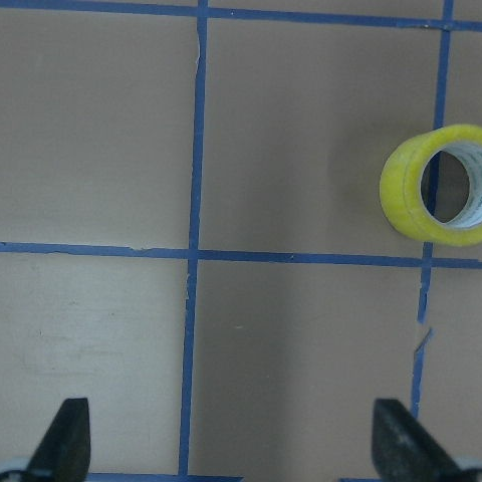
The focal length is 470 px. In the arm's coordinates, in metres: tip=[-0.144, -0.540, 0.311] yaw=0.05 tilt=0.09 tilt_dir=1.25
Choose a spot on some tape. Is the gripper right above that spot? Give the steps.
Tape: at (399, 185)
Spot straight below the gripper: (196, 290)
Error right in the picture ≈ 0.189 m
Error up in the picture ≈ 0.099 m
Picture right, in the arm's axes = (cos(yaw), sin(yaw)) = (cos(0.05), sin(0.05)) = (0.999, 0.050)
Picture up, in the arm's axes = (-sin(yaw), cos(yaw)) = (-0.050, 0.999)
Move = error right × picture right + error up × picture up = 0.189 × (0.999, 0.050) + 0.099 × (-0.050, 0.999) = (0.184, 0.108) m
New position = tip + move = (-0.144, -0.540) + (0.184, 0.108) = (0.040, -0.432) m
Length of the move = √(0.184² + 0.108²) = 0.213 m
Lined up (within 0.02 m)? 0.213 ≥ 0.02, so no
